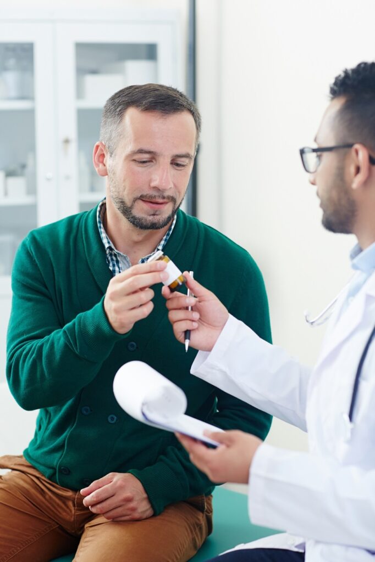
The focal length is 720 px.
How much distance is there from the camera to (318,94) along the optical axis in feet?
8.20

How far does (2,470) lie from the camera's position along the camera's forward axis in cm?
232

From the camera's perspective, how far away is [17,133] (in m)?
3.31

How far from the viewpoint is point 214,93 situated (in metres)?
3.31

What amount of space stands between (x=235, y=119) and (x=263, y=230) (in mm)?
572

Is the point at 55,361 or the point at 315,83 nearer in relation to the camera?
the point at 55,361

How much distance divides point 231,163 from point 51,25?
1.00 m

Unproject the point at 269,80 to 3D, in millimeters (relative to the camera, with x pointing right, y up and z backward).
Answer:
(322, 786, -2820)

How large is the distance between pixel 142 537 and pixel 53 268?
0.62m

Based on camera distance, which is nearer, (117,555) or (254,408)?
(117,555)

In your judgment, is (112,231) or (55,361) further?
(112,231)

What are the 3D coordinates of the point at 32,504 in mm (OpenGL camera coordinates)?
(-337, -486, -1562)

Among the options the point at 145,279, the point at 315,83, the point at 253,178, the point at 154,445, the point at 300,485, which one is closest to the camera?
the point at 300,485

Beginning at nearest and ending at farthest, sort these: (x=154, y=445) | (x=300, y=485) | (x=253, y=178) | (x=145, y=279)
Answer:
(x=300, y=485)
(x=145, y=279)
(x=154, y=445)
(x=253, y=178)

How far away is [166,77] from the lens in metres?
3.32

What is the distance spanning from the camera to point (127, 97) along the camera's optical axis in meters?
1.63

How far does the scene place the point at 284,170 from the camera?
2738 millimetres

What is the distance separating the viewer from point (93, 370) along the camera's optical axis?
146 cm

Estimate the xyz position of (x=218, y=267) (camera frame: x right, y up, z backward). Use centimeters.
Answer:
(7, 3, -167)

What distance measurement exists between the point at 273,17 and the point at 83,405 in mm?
1854

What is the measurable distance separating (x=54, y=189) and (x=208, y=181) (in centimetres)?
71

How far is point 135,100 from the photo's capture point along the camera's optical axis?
5.30ft

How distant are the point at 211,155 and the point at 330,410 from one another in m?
2.41
